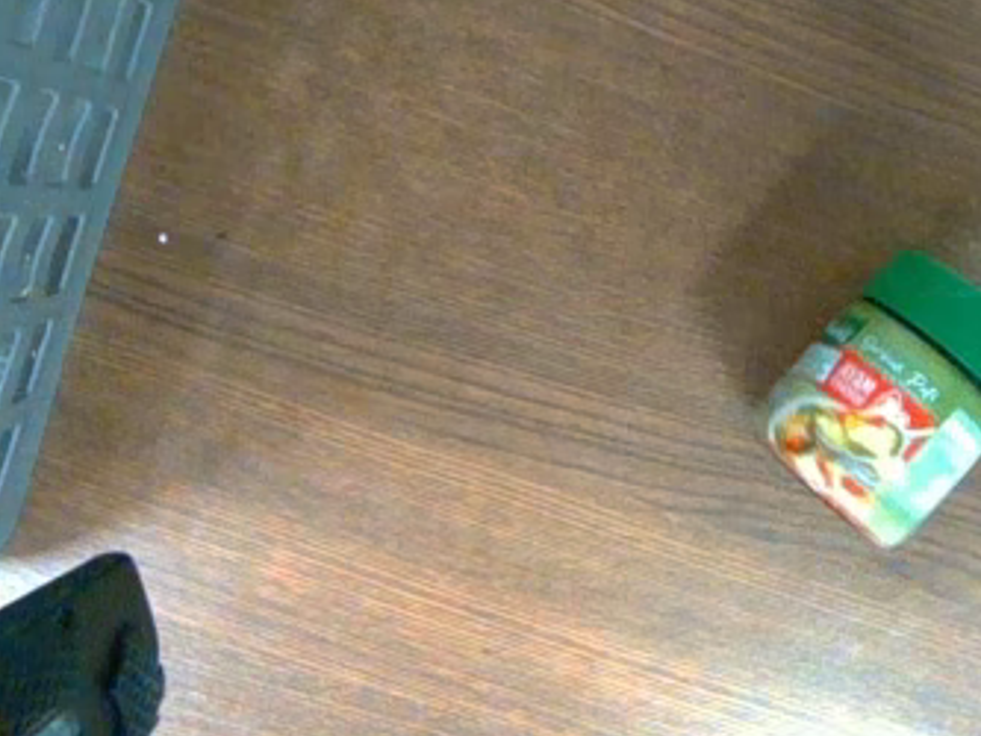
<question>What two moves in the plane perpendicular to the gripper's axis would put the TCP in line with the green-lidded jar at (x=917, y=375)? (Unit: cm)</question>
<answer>Right 9 cm / down 9 cm</answer>
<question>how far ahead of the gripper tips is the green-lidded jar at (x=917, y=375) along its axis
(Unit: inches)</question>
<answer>7 in</answer>
